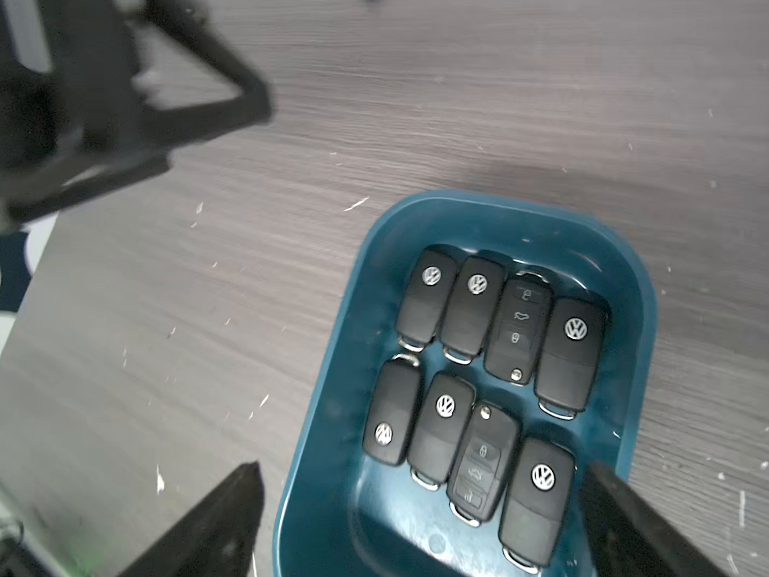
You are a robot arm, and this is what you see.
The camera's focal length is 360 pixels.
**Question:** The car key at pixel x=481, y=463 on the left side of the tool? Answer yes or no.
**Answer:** no

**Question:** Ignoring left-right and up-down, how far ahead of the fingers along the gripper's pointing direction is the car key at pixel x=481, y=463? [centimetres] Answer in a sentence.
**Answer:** Along where the gripper points, the separation between its tips and the car key at pixel x=481, y=463 is 8.7 centimetres.

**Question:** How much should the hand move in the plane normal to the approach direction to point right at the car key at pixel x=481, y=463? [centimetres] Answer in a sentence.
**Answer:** The sideways and vertical offset from the gripper's axis to the car key at pixel x=481, y=463 is 2.8 centimetres to the right and 10.7 centimetres down.

